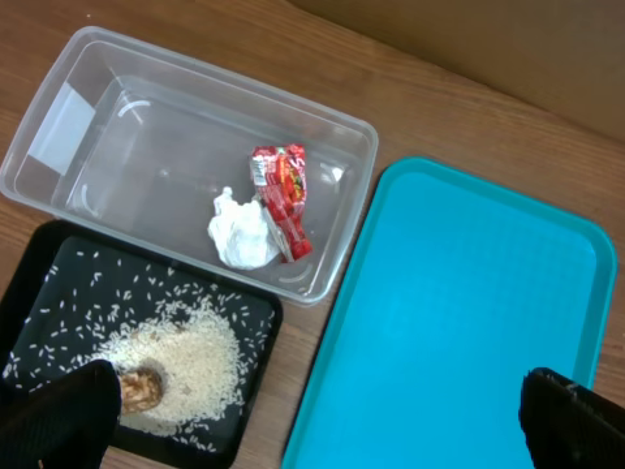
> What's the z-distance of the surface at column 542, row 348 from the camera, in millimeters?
486 mm or so.
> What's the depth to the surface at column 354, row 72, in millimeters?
About 538 mm.
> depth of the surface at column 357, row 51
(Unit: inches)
Looks like 21.4 in.
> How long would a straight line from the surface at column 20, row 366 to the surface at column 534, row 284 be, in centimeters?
57.9 cm or so.
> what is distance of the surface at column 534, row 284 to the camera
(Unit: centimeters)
It's 50.0 cm away.
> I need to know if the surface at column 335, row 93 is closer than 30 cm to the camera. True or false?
false
